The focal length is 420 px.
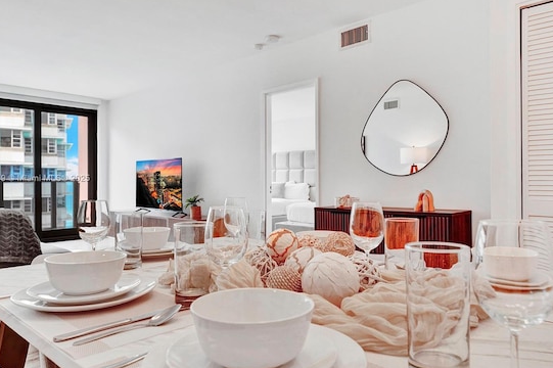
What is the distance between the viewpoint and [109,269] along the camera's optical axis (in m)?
0.89

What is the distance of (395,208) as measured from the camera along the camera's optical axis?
3317 mm

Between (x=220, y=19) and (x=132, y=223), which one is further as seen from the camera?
(x=220, y=19)

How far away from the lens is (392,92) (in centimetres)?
339

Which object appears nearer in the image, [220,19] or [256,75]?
[220,19]

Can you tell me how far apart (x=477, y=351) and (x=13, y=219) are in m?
3.09

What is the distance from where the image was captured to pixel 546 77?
2.38 metres

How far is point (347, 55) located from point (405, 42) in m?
0.55

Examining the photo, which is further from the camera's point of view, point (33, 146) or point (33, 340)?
point (33, 146)

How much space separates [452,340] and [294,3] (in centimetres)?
316

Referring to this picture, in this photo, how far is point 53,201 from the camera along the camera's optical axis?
672cm

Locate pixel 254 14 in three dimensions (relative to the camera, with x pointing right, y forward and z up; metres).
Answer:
(-0.19, 3.46, 1.40)

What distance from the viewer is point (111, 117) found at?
23.0 feet

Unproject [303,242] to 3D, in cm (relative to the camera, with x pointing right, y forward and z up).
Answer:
(6, 101, -14)

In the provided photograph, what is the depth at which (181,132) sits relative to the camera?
18.4ft

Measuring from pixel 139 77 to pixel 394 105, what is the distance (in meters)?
3.62

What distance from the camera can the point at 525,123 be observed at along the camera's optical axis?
8.04 feet

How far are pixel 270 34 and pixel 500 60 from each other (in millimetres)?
2104

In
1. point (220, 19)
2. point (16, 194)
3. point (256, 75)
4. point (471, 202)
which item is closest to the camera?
point (471, 202)

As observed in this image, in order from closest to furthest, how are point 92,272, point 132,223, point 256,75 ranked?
point 92,272, point 132,223, point 256,75

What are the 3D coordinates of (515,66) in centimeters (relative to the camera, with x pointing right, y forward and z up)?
(142, 245, 70)

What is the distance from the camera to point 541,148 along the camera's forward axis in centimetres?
240

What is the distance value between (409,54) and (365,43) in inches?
17.2
